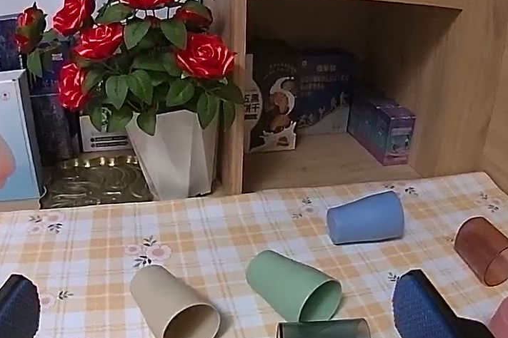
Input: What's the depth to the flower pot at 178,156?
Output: 71.7 centimetres
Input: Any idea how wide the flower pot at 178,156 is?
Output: 12.9 centimetres
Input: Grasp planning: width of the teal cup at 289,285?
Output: 6.3 centimetres
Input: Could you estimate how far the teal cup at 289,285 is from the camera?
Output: 46.8 centimetres
